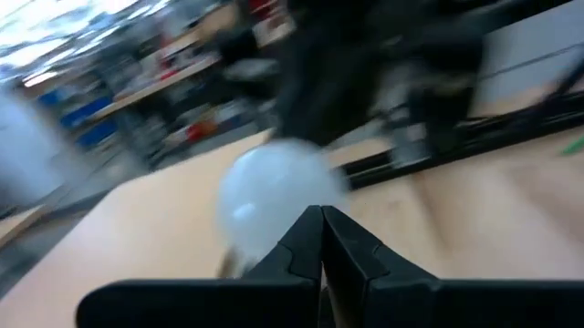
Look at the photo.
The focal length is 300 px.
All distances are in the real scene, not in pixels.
Operator: Distance of pixel [196, 94] relative to pixel [172, 62]? Reply in plain English.
Robot: They're about 2.0 ft apart.
Operator: Distance of pixel [202, 24] relative to pixel [521, 121]? Reply in plain English.
Robot: They're about 7.4 ft apart.
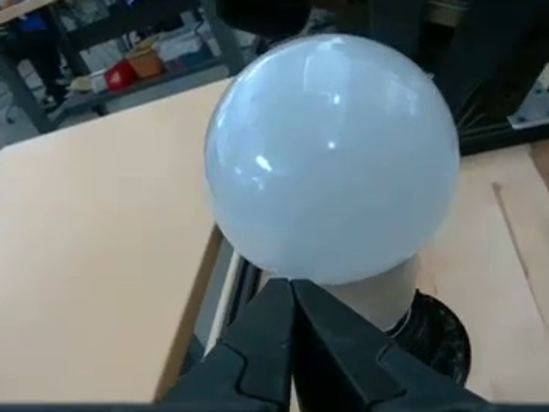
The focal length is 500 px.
Operator: Distance of pixel [381, 162] relative to pixel [154, 73]? Reply in plain English.
Robot: They're about 8.2 ft apart.
Operator: Distance of pixel [74, 67] relative to pixel [215, 349]? Reply in plain English.
Robot: They're about 10.2 ft apart.
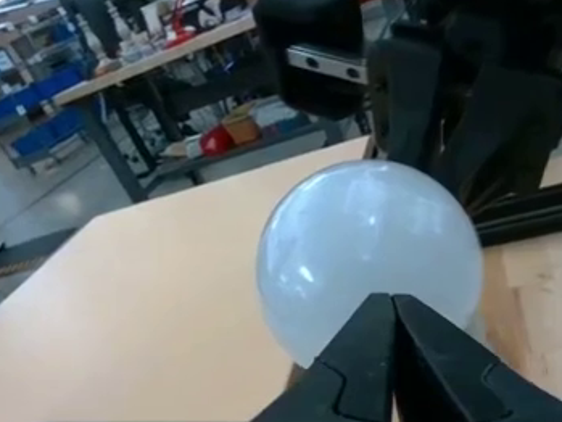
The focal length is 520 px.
Operator: Distance of pixel [15, 406] relative to pixel [81, 292]? Reply in plain English.
Robot: They're about 0.9 ft apart.
Operator: Distance of pixel [279, 145] relative to pixel [311, 318]? Reply in plain English.
Robot: They're about 8.2 ft apart.
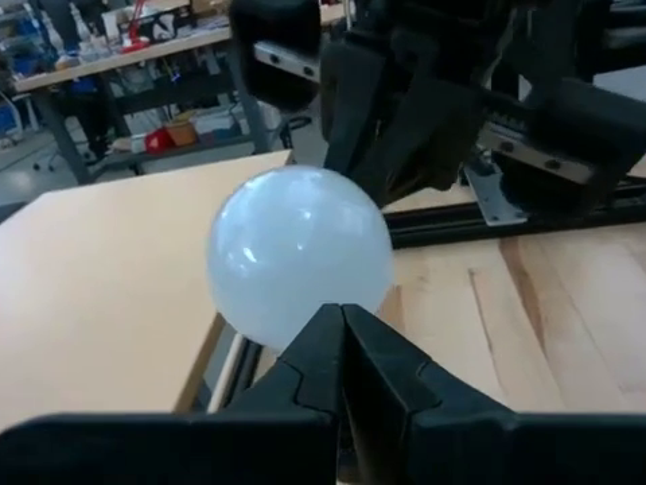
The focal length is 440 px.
Operator: Distance of pixel [16, 266] relative to pixel [479, 384]? Reply in plain English.
Robot: They're about 2.8 ft apart.
Operator: Distance of pixel [561, 179] relative to pixel [600, 227]? Reply in plain English.
Robot: They're about 1.4 ft apart.
